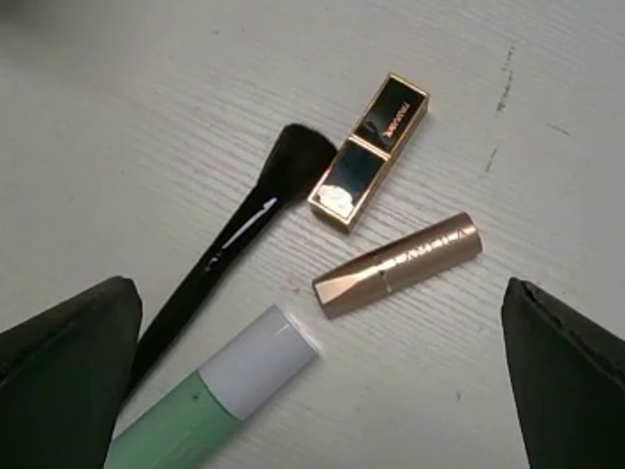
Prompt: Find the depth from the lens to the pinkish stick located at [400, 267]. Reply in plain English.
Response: Roughly 315 millimeters from the viewpoint.

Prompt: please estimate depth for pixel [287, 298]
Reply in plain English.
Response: About 335 millimeters from the camera.

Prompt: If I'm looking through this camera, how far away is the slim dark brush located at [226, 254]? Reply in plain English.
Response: It's 332 millimeters away.

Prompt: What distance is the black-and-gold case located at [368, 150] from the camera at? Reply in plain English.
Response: It's about 322 millimeters away.

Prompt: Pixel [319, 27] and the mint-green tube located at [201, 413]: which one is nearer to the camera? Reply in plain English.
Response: The mint-green tube located at [201, 413] is in front.

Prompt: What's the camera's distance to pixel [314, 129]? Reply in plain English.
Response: Its depth is about 348 millimeters.

